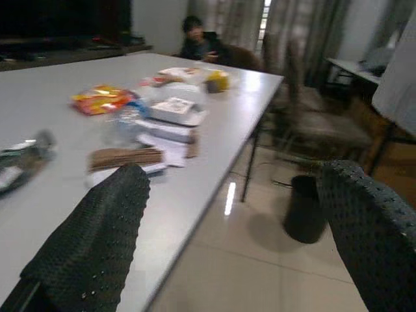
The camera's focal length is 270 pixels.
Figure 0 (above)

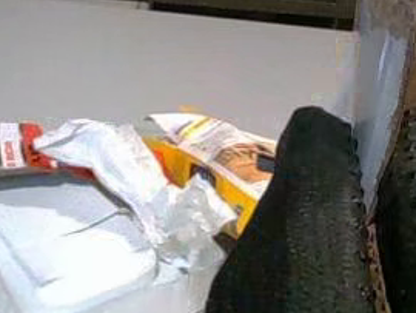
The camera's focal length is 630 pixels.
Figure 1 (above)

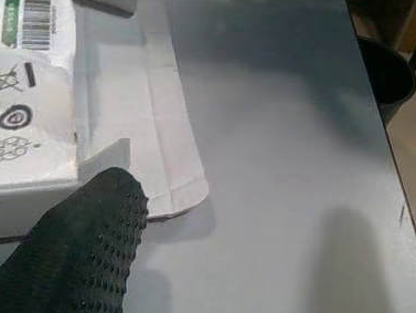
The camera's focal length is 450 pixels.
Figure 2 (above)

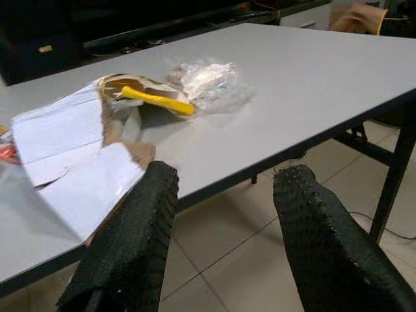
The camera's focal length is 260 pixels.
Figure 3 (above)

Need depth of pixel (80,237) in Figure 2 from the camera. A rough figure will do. About 70 millimetres
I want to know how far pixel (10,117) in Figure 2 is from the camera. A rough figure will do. About 108 millimetres
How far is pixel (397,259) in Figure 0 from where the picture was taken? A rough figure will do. About 59 millimetres
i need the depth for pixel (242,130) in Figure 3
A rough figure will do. About 323 millimetres
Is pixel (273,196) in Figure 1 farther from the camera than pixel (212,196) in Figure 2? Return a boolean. False
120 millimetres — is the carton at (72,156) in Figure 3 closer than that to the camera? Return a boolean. False
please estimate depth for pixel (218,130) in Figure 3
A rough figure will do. About 332 millimetres
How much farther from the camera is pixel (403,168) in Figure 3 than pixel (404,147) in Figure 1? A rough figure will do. 501 millimetres
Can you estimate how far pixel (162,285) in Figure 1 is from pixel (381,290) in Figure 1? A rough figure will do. About 250 millimetres
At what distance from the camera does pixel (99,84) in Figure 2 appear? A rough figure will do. About 145 millimetres
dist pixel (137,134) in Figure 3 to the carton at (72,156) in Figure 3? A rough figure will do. About 100 millimetres
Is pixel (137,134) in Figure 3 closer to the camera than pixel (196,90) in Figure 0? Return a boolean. True
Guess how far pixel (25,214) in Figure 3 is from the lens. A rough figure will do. About 258 millimetres
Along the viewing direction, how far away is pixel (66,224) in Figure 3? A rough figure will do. About 226 millimetres
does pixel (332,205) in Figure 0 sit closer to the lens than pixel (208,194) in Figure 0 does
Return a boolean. True
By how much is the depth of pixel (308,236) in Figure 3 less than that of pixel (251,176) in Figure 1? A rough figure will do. 270 millimetres
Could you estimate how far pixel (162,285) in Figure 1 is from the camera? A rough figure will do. About 309 millimetres
